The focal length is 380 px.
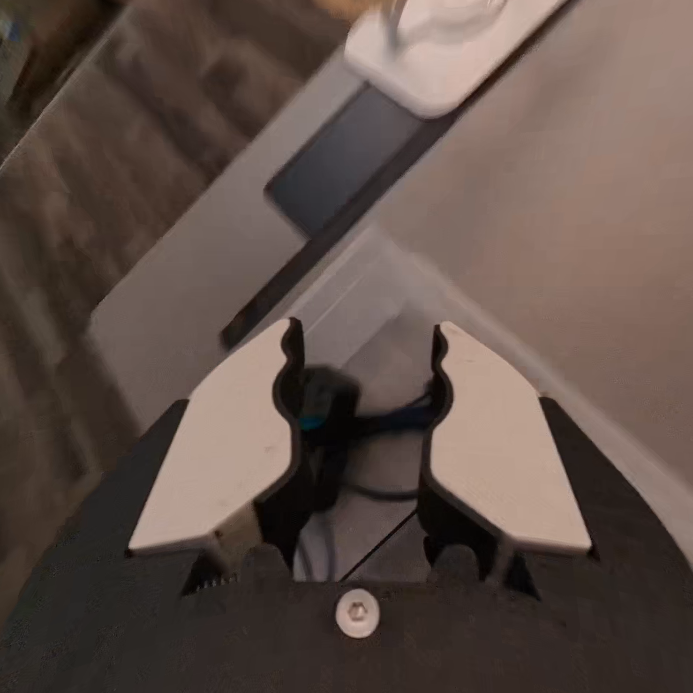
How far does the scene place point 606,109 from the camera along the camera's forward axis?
29.8cm

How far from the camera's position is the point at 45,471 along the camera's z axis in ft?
5.129

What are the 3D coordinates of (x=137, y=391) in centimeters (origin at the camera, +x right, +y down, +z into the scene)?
(-22.7, 5.0, 43.0)

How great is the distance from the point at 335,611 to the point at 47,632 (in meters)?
0.040

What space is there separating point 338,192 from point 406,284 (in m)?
0.145

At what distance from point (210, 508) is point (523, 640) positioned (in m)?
0.052

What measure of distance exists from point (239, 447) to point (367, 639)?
44 mm

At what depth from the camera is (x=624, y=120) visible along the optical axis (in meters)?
0.291

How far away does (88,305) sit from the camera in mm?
1650

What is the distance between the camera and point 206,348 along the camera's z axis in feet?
1.330

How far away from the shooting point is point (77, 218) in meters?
1.805

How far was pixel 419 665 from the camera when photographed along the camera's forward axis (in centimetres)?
4.4

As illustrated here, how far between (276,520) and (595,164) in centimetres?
35.6

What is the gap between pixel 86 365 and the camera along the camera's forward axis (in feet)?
5.205

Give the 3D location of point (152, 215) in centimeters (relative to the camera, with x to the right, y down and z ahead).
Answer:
(-78.3, -53.2, 160.3)

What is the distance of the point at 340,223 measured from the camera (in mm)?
374

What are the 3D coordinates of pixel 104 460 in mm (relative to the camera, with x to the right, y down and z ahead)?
(-882, 420, 1448)
